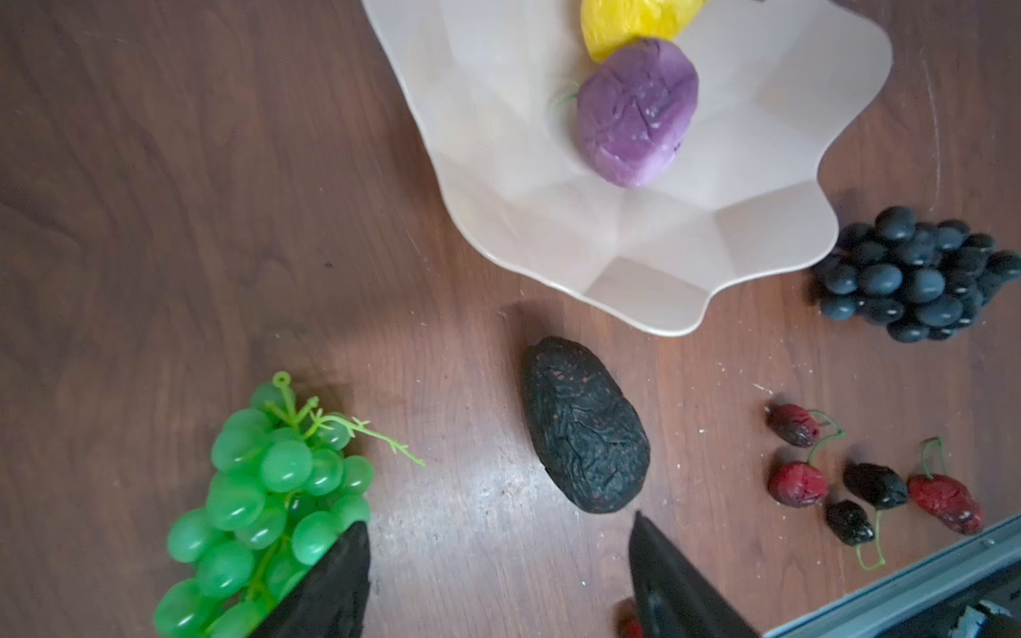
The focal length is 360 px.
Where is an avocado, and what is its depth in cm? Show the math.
Location: (585, 426)
Edges: (535, 451), (625, 397)
Size in the image = √((625 - 535)² + (451 - 397)²) = 105 px
Physical size ≈ 5.2 cm
Distance from the camera = focal length · physical size / size in the image = 360 · 5.2 / 105 = 17.8 cm
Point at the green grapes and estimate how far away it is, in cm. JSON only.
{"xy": [258, 497], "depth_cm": 13.7}
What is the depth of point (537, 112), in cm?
20.1
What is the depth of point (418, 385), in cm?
20.3
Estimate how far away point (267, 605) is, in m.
0.142
